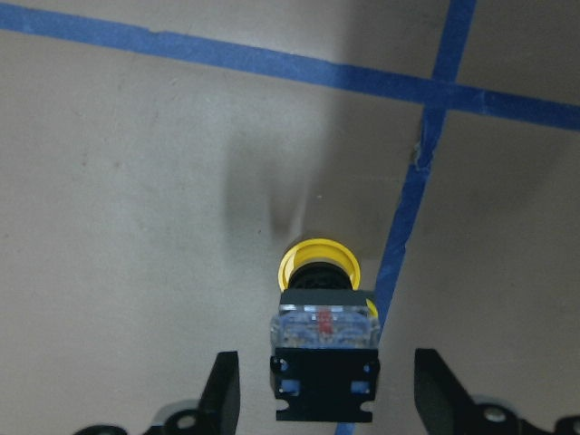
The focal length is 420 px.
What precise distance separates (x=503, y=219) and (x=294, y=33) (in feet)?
0.41

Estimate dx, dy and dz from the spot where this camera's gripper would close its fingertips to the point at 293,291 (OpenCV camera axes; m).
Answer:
(-0.012, -0.030, 0.002)

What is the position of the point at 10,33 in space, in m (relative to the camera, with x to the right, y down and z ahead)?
(-0.114, -0.075, 0.169)

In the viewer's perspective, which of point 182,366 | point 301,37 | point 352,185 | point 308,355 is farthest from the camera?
point 182,366

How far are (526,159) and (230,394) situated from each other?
0.505 feet

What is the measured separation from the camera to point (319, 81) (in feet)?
0.57

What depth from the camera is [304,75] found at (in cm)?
17.2

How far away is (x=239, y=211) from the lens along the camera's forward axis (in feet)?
0.64

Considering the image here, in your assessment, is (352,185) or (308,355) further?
(352,185)

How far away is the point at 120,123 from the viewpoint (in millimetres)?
181

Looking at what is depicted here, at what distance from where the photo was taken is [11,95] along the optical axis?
17.8 cm

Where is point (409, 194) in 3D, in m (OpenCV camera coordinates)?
(0.053, -0.011, 0.189)

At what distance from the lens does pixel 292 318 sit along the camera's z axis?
145 mm

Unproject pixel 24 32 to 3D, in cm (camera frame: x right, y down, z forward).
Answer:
(-10.8, -7.5, 16.9)

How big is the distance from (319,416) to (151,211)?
0.381ft

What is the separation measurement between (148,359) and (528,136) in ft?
0.71

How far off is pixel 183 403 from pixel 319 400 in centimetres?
13.2

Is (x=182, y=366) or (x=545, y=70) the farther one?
(x=182, y=366)

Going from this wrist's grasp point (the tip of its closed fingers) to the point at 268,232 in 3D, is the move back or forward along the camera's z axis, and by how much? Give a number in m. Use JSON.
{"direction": "forward", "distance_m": 0.038}

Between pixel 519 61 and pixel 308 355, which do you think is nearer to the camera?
pixel 308 355

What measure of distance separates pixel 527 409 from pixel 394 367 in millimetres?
81

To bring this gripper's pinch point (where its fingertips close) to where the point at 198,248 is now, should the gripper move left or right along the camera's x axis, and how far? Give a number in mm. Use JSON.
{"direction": "left", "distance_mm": 57}

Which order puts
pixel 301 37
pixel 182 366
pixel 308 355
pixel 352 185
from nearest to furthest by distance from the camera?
pixel 308 355
pixel 301 37
pixel 352 185
pixel 182 366

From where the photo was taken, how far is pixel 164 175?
189 millimetres

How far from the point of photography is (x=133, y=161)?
7.36 inches

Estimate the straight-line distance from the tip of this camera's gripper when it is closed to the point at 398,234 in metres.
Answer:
0.07

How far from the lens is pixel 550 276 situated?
20.3 cm
